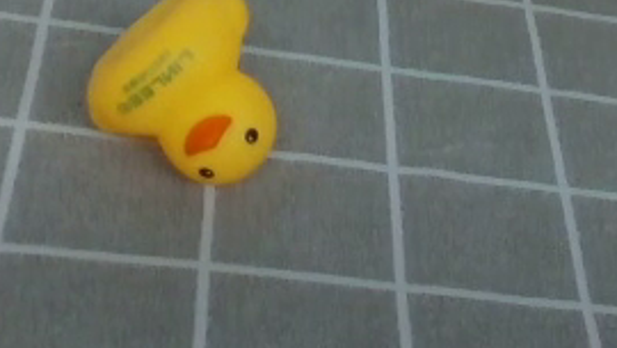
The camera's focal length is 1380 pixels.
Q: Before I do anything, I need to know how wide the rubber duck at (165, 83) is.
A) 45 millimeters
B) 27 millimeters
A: A
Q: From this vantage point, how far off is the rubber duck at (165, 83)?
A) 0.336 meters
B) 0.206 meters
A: A
